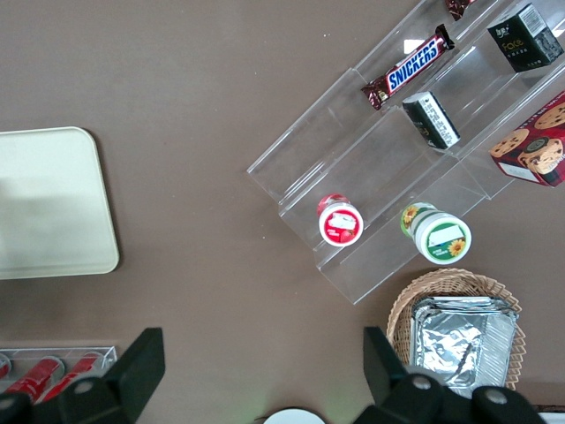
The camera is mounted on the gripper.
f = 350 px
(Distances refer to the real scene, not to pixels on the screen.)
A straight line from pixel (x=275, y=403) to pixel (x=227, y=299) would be 24.1 cm long.
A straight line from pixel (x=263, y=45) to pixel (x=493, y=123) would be 36.0 cm long.
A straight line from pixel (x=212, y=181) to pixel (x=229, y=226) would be 8.4 cm long.
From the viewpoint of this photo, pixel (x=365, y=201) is 59.4 cm away.
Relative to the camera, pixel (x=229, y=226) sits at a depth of 61.7 cm.
